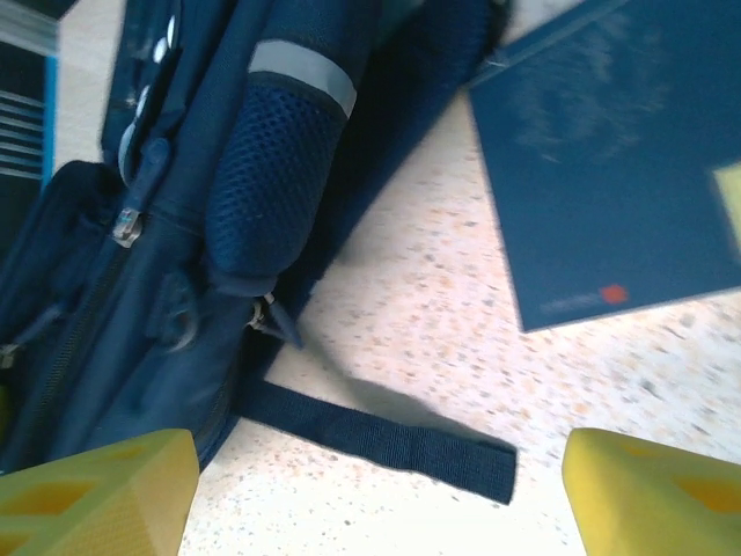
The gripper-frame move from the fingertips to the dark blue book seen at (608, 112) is 0.09 m right, 0.05 m up and 0.12 m forward.
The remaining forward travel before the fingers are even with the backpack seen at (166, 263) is 0.10 m.
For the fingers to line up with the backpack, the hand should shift 0.09 m left.
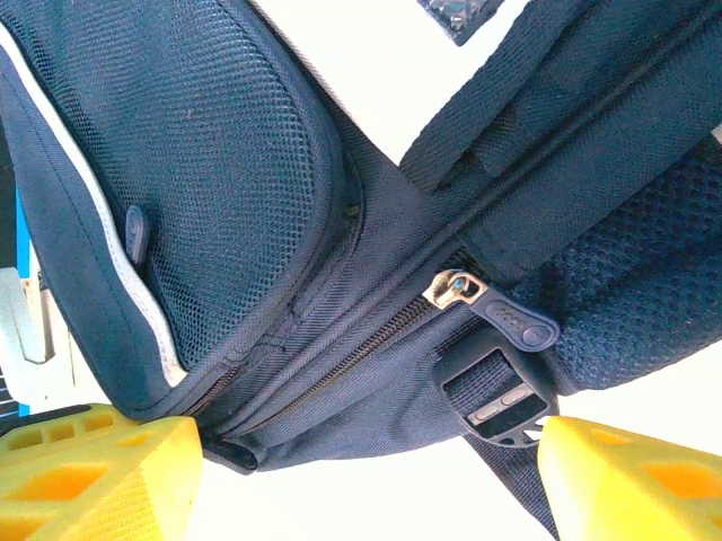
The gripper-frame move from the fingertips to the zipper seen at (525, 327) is 0.04 m right, 0.01 m up and 0.03 m forward.
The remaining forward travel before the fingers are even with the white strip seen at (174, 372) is 0.04 m.
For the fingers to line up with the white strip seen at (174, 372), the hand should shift 0.06 m left.
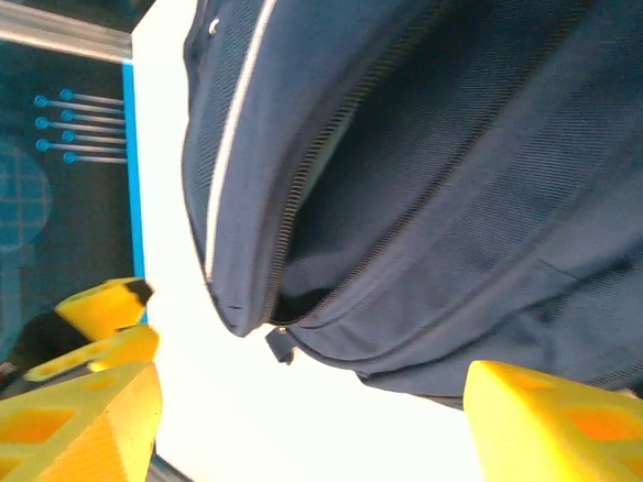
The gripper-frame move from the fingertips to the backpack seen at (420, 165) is 0.04 m right, 0.02 m up and 0.08 m forward.
